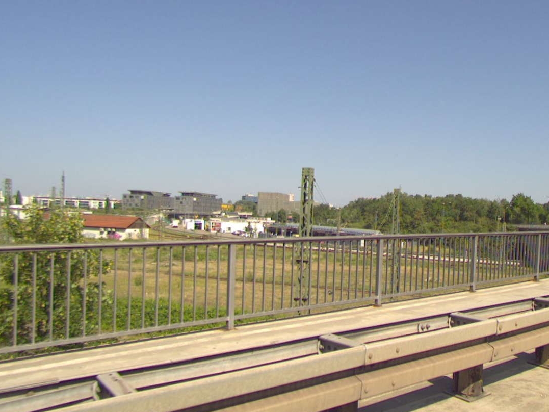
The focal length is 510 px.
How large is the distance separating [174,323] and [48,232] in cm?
2195

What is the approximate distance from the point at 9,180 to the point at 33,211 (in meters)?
44.1

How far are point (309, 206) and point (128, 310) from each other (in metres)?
26.3

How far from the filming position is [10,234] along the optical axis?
1844cm

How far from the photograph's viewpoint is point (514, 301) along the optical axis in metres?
7.30

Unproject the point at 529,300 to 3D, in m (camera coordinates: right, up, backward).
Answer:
(3.98, -1.42, -7.46)

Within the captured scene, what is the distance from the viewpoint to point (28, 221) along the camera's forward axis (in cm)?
1797

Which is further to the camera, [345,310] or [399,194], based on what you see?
[345,310]

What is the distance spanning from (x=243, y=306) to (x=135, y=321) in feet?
38.9

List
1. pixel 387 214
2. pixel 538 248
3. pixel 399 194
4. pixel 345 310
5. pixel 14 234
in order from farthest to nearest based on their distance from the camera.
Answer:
1. pixel 345 310
2. pixel 399 194
3. pixel 387 214
4. pixel 14 234
5. pixel 538 248

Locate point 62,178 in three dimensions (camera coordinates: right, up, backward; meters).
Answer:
(-18.89, 2.32, -48.43)

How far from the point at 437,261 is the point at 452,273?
477mm

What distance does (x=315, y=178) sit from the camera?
20.1m

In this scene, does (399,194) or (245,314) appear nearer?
(399,194)

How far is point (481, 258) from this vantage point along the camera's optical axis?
332 inches

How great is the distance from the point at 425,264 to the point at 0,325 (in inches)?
643

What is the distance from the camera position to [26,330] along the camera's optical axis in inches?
737

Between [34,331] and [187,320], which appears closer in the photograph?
[34,331]

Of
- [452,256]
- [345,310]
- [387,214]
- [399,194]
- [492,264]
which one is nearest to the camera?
[452,256]

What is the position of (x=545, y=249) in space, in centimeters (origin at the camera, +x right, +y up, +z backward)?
(557, -86, -982)

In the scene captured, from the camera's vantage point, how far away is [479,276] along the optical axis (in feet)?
27.2

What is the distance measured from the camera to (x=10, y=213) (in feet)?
59.4

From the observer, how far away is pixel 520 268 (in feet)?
31.1
